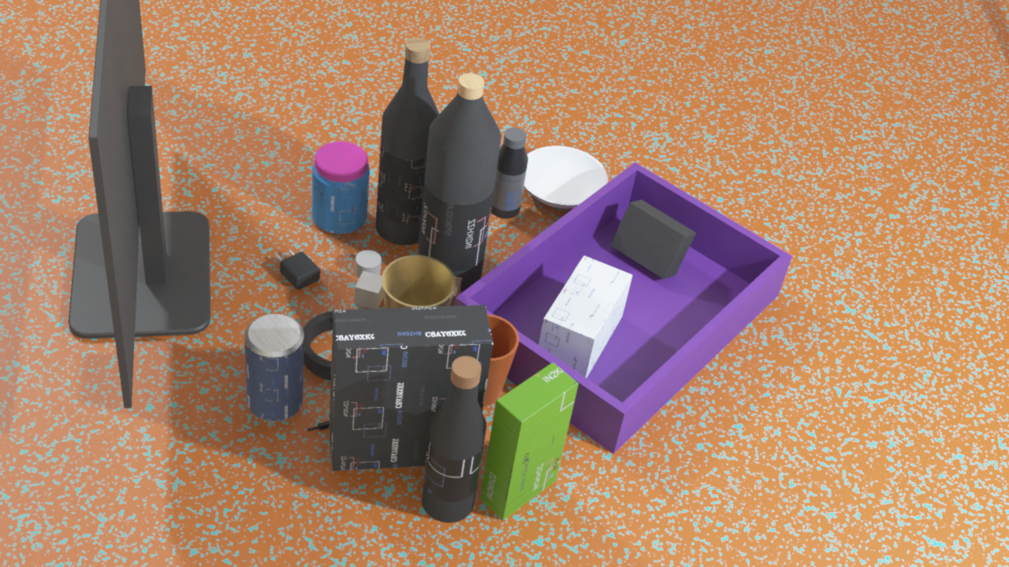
### distance the can near <274, 367> and the bowl near <563, 176>
(a) 1.14 m
(b) 0.61 m
b

### distance the box near <527, 440> and pixel <1007, 526>
(a) 0.61 m
(b) 2.76 m
(c) 1.29 m
(d) 0.28 m
a

### distance pixel <120, 141> and pixel <530, 479>
(a) 0.27 m
(b) 0.40 m
(c) 0.19 m
(d) 0.58 m
d

### distance pixel <293, 453> and pixel <563, 231>
(a) 4.51 m
(b) 2.13 m
(c) 1.00 m
(d) 0.47 m
d

### distance pixel <391, 431> and pixel <550, 413>
(a) 0.19 m
(b) 0.12 m
a

### For this image, determine the depth of the bowl near <563, 176>.
(a) 3.26 m
(b) 1.97 m
b

### Checking: how far is pixel <550, 413> from my camera right now?
(a) 0.74 m
(b) 0.38 m
(c) 2.83 m
(d) 1.45 m
d

